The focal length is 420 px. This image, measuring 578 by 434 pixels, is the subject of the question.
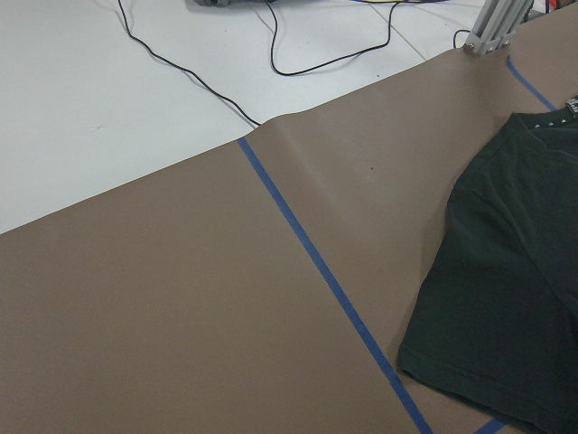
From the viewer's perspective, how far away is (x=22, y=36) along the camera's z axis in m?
0.740

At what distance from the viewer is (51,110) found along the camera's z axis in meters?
0.662

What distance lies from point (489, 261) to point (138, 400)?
373 millimetres

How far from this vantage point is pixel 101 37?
75.0cm

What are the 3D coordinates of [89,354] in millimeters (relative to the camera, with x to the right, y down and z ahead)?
(-186, 126, 391)

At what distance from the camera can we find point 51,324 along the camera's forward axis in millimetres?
402

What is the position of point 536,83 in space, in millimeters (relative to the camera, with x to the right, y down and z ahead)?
(348, -191, 589)

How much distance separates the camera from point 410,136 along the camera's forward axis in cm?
53.3

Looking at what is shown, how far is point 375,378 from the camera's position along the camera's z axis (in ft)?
1.283

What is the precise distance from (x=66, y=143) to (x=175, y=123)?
0.164m

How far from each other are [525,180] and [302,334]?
0.327 meters

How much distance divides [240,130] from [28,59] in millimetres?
397

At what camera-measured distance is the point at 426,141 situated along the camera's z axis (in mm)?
531

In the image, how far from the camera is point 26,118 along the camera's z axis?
2.138 ft

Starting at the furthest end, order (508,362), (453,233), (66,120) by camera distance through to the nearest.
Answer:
(66,120), (453,233), (508,362)

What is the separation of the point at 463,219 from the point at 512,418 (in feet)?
0.668

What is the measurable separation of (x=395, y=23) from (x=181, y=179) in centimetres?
55.9

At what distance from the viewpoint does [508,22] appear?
566 millimetres

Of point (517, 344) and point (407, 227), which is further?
point (407, 227)

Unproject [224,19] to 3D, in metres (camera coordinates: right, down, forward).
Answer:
(-0.122, -0.375, 0.787)

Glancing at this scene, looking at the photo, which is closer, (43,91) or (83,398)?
(83,398)

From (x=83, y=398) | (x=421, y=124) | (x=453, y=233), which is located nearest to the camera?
(x=83, y=398)

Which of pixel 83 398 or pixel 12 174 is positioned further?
pixel 12 174
